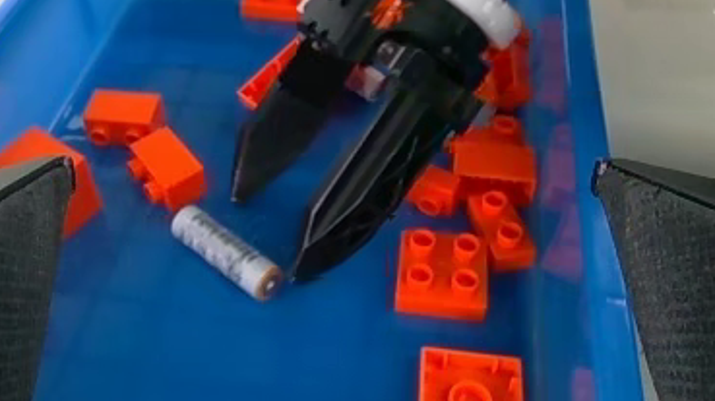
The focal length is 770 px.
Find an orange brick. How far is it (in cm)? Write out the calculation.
Pixel: (444, 266)
Opposite edges: (397, 270), (486, 278)
Size in the image = sqrt((486 - 397)^2 + (278 - 270)^2) = 89 px
Actual size: about 2.9 cm
Distance = focal length * actual size / size in the image = 770 * 2.9 / 89 = 25.1 cm
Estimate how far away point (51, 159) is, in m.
0.097
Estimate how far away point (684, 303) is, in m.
0.081
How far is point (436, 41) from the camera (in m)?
0.242
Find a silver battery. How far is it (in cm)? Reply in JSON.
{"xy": [216, 243], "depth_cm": 27.0}
